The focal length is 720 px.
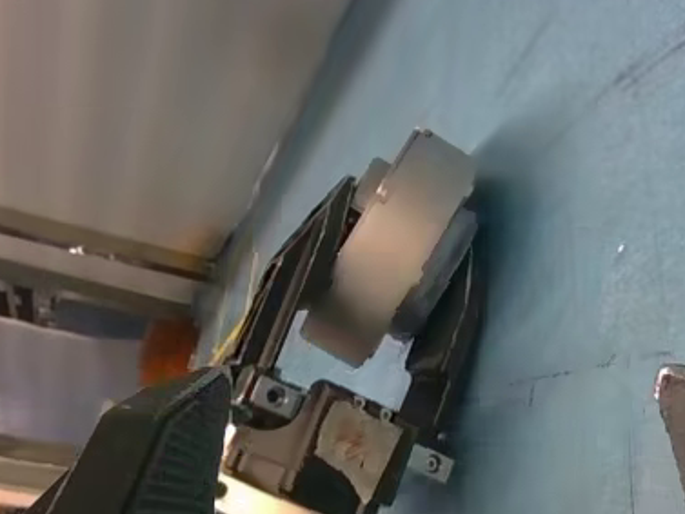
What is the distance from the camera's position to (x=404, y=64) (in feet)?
1.591

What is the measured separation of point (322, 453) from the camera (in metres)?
0.230

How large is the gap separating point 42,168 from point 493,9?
72.4 centimetres

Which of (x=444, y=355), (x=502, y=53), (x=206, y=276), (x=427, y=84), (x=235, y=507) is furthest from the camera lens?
(x=206, y=276)

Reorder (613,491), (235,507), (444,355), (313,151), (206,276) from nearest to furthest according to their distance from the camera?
(613,491), (235,507), (444,355), (313,151), (206,276)

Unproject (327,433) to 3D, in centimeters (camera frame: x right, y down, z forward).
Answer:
(-0.5, 5.8, 23.1)

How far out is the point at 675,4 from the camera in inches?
8.72

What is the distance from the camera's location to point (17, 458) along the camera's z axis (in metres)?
0.883

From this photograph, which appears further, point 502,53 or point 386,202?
point 502,53

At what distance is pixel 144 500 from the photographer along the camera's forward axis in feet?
0.227

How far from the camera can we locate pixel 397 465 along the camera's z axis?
23.5 centimetres

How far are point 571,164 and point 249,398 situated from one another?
13.6 centimetres

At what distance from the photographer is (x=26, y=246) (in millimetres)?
996

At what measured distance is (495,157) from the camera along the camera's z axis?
31.1cm

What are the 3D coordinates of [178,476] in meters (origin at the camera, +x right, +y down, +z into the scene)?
(-0.018, 0.025, 0.080)

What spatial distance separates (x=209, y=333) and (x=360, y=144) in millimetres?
496

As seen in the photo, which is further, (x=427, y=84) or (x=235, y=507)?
(x=427, y=84)

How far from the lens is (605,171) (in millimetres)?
232

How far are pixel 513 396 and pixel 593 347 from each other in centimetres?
4.3

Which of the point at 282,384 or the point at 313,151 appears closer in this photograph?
the point at 282,384

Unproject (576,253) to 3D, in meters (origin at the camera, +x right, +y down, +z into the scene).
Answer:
(0.077, -0.001, 0.234)

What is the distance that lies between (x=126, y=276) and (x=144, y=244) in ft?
0.178

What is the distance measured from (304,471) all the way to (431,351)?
0.073m
